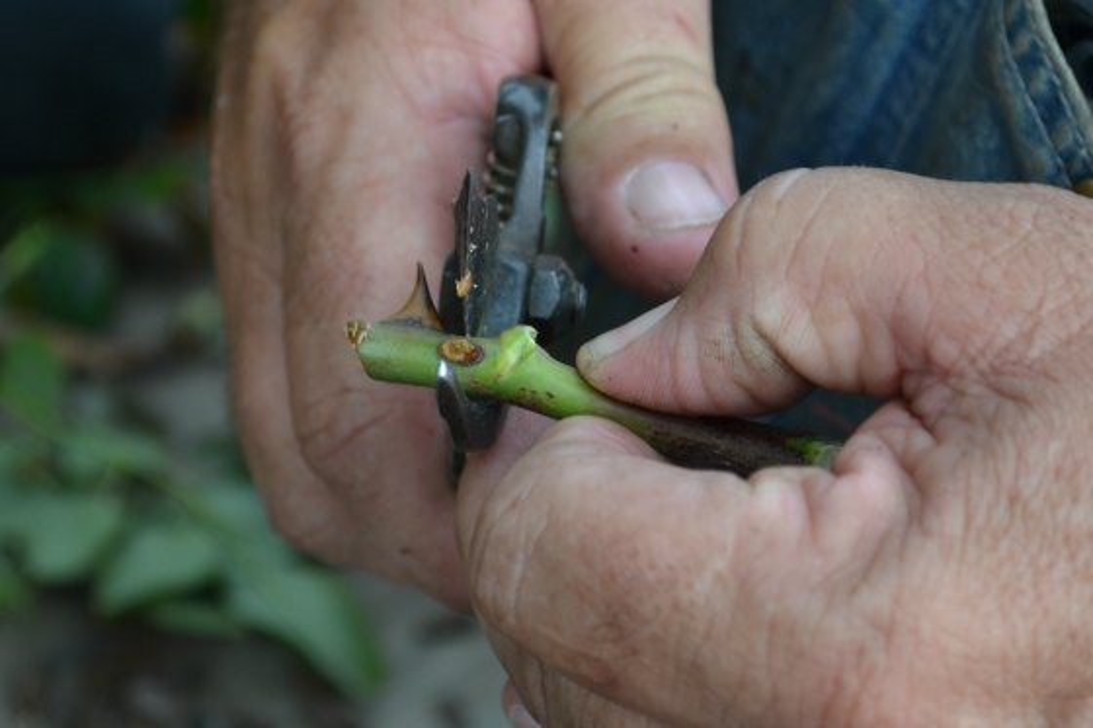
Q: need width of the plant cutting
A: 0.7 centimeters or so.
Q: Camera-to-pruning tool range?
A: The camera is 39.4 centimeters from the pruning tool.
